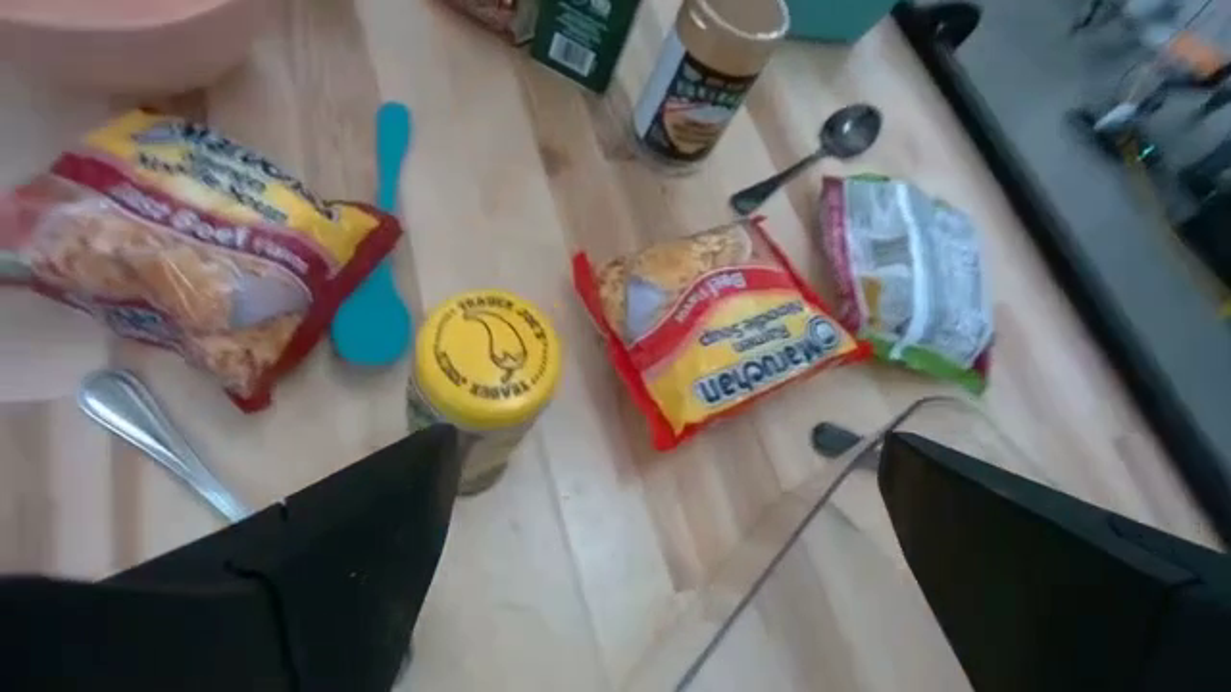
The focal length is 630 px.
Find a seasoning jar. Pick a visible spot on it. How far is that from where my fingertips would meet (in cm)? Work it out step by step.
Where the fingertips would meet: at (676, 454), depth ≈ 10.9 cm
Seasoning jar: at (485, 373), depth ≈ 20.0 cm
Forward = object depth − fingertip depth = 20.0 − 10.9 = 9.1 cm
Right of the fingertips ≈ -5.2 cm
Down from the fingertips ≈ -1.0 cm
Distance = √(forward² + right² + down²) = √(9.1² + (-5.2)² + (-1.0)²) = 10.5 cm
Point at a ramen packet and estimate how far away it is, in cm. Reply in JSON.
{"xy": [168, 233], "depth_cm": 24.2}
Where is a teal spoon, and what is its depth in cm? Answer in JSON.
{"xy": [370, 329], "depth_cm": 29.6}
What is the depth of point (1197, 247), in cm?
225.3
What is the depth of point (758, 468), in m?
0.342
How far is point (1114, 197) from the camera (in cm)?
230.2
